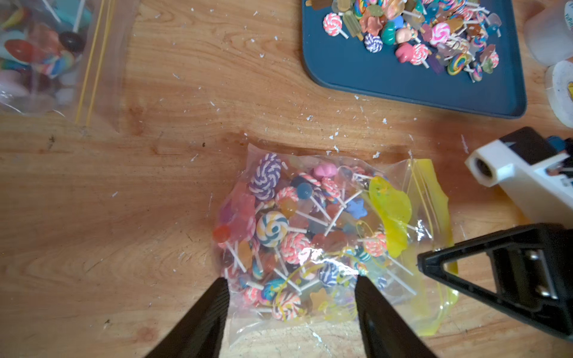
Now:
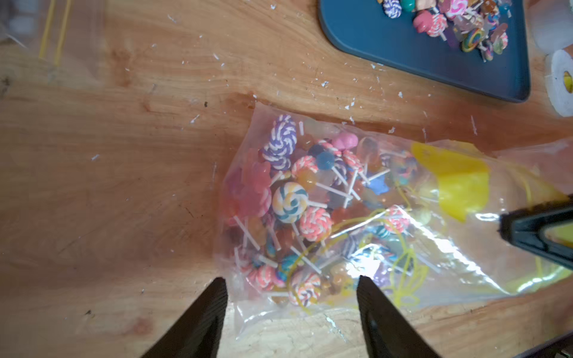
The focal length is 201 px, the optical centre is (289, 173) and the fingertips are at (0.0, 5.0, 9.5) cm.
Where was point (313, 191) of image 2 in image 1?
[293, 218]
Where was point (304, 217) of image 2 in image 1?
[284, 241]
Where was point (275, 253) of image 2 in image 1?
[261, 274]
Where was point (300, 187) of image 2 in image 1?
[280, 215]
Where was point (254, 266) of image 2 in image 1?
[242, 286]
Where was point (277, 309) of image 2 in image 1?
[265, 321]
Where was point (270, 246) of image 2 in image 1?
[255, 267]
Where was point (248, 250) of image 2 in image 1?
[237, 270]
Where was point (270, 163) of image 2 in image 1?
[255, 194]
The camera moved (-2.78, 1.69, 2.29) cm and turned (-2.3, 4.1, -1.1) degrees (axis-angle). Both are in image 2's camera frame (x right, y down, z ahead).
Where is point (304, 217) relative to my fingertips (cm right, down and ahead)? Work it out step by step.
Same point in image 1: (284, 241)
Lens distortion: small
With the camera's turn undone = (284, 241) rotated by (2.3, -4.1, 1.1) degrees = (268, 232)
Shift in x = 268 - 304 = -36 px
Pixels from centre = 268 - 289 = -21 px
Depth = (focal length × move right - pixels from centre × move ahead) / shift = (201 × (-2.78) - (-21) × 2.29) / (-36) = (-558.78 - (-48.09)) / (-36) = -510.69 / (-36) = 14.2 cm
Right of the camera ≈ 1.0 cm
Down from the camera ≈ 2.9 cm
Offset = (right, down, depth) - fingertips = (1.0, 2.9, 14.2) - (0.0, 5.0, 9.5) = (1.0, -2.1, 4.7) cm
Between the fingers? no
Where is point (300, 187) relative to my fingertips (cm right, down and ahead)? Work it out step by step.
Same point in image 1: (280, 215)
Lens distortion: small
With the camera's turn undone = (280, 215) rotated by (2.3, -4.1, 1.1) degrees = (265, 207)
Shift in x = 265 - 300 = -35 px
Pixels from centre = 265 - 289 = -24 px
Depth = (focal length × move right - pixels from centre × move ahead) / shift = (201 × (-2.78) - (-24) × 2.29) / (-35) = (-558.78 - (-54.96)) / (-35) = -503.82 / (-35) = 14.4 cm
Right of the camera = (x - centre x) × depth / focal length = (300 - 289) × 14.4 / 201 = 0.8 cm
Down from the camera = (y - centre y) × depth / focal length = (187 - 173) × 14.4 / 201 = 1.0 cm
Offset = (right, down, depth) - fingertips = (0.8, 1.0, 14.4) - (0.0, 5.0, 9.5) = (0.8, -4.0, 4.9) cm
Between the fingers? no
